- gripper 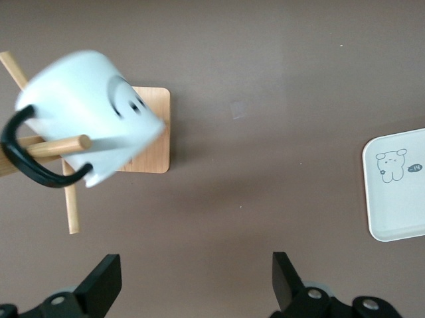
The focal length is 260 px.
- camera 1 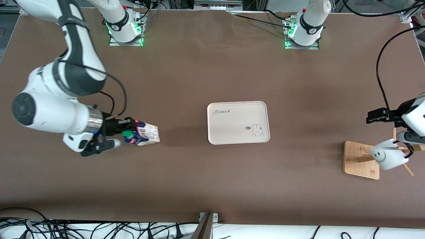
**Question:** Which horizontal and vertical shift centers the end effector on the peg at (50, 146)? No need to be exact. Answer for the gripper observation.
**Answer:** left: 10 centimeters; up: 7 centimeters

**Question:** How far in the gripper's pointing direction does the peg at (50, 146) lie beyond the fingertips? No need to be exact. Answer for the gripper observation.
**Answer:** 1 centimeter

